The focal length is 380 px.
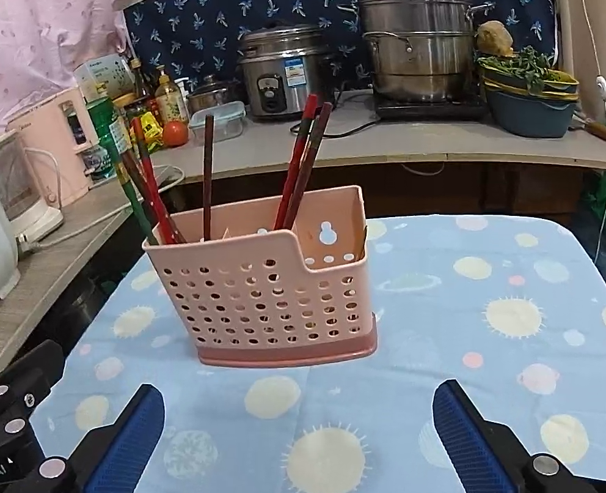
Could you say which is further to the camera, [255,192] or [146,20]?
[146,20]

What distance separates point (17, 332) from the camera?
1.230ft

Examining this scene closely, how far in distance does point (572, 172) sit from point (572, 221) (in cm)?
18.0

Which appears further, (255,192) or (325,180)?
(255,192)

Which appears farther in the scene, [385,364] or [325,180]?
[325,180]

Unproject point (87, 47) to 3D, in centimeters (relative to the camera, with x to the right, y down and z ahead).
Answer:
(-71.1, -69.0, 99.3)

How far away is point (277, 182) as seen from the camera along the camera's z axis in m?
0.861

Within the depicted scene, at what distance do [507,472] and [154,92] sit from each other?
131.4cm

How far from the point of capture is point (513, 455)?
68 millimetres

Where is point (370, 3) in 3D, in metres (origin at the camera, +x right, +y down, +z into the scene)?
(0.158, -0.580, 0.757)

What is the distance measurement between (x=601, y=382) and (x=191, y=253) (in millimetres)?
387

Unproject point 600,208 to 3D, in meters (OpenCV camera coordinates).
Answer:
(0.775, -0.125, 0.765)

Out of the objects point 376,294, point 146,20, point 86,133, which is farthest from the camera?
point 146,20

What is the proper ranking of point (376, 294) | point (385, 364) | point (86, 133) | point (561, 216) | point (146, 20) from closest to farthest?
point (385, 364)
point (376, 294)
point (86, 133)
point (561, 216)
point (146, 20)

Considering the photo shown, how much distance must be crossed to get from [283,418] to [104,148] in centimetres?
83.7

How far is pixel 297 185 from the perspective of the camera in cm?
30.9

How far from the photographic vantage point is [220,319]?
1.107 ft

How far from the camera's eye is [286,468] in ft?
0.862

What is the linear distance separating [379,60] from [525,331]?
29.25 inches

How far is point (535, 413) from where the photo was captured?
0.252m

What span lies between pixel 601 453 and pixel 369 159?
61.1 cm

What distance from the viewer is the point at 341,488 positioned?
0.241m

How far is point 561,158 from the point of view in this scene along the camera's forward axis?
2.046 ft
